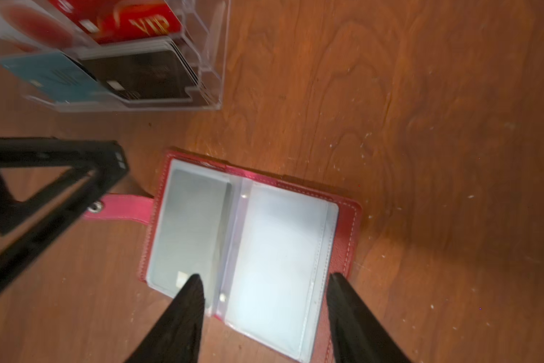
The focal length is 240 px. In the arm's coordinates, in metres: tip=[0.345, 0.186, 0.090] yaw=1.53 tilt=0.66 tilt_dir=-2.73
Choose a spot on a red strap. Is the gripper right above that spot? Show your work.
Red strap: pixel (124, 205)
Where the gripper would land: (296, 244)
Error right in the image ≈ -0.145 m
Error up in the image ≈ 0.020 m
Image right, in the arm's axes = (cos(yaw), sin(yaw)) = (cos(1.53), sin(1.53)) = (0.041, 0.999)
Image up, in the arm's axes = (-sin(yaw), cos(yaw)) = (-0.999, 0.041)
Move = error right · image right + error up · image up = -0.145 · (0.041, 0.999) + 0.020 · (-0.999, 0.041) = (-0.026, -0.144) m
Target = tip + move = (0.345, 0.186) + (-0.026, -0.144) = (0.319, 0.042) m
Distance to move = √((-0.026)² + (-0.144)²) = 0.146 m
Lined up (within 0.02 m)? 0.146 ≥ 0.02, so no
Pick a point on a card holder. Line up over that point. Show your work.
Card holder: pixel (347, 226)
Where the gripper would land: (296, 244)
Error right in the image ≈ 0.033 m
Error up in the image ≈ 0.011 m
Image right, in the arm's axes = (cos(yaw), sin(yaw)) = (cos(1.53), sin(1.53)) = (0.041, 0.999)
Image up, in the arm's axes = (-sin(yaw), cos(yaw)) = (-0.999, 0.041)
Move = error right · image right + error up · image up = 0.033 · (0.041, 0.999) + 0.011 · (-0.999, 0.041) = (-0.010, 0.033) m
Target = tip + move = (0.345, 0.186) + (-0.010, 0.033) = (0.335, 0.219) m
Distance to move = √((-0.010)² + 0.033²) = 0.034 m
Lined up to begin with (within 0.02 m)? 0.034 ≥ 0.02, so no
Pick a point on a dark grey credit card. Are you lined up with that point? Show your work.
Dark grey credit card: pixel (191, 223)
Where the gripper would land: (296, 244)
Error right in the image ≈ -0.080 m
Error up in the image ≈ 0.009 m
Image right, in the arm's axes = (cos(yaw), sin(yaw)) = (cos(1.53), sin(1.53)) = (0.041, 0.999)
Image up, in the arm's axes = (-sin(yaw), cos(yaw)) = (-0.999, 0.041)
Move = error right · image right + error up · image up = -0.080 · (0.041, 0.999) + 0.009 · (-0.999, 0.041) = (-0.012, -0.080) m
Target = tip + move = (0.345, 0.186) + (-0.012, -0.080) = (0.333, 0.106) m
Distance to move = √((-0.012)² + (-0.080)²) = 0.081 m
Lined up (within 0.02 m)? 0.081 ≥ 0.02, so no
